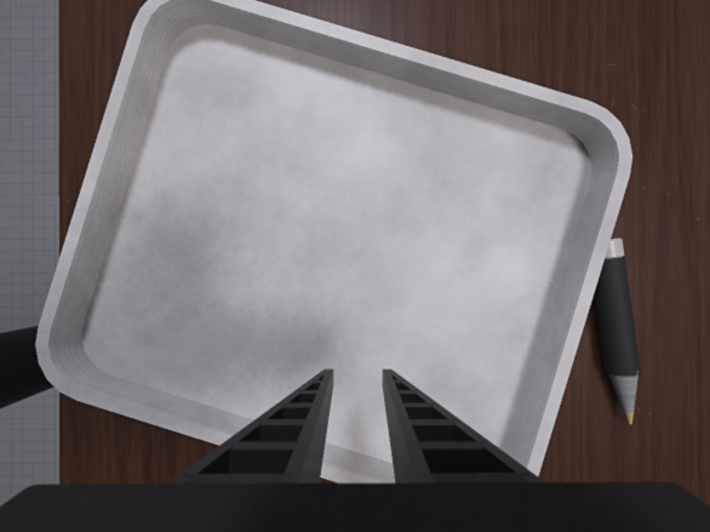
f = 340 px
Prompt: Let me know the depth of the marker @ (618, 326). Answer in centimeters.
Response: around 20.6 centimeters

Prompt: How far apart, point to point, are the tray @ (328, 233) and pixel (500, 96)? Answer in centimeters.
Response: around 13.7 centimeters

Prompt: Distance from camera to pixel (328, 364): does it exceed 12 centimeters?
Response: yes

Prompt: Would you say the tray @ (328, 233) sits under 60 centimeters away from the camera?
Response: yes

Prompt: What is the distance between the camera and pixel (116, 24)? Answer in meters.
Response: around 0.231 meters

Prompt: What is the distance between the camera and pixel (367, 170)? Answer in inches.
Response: around 8.8 inches

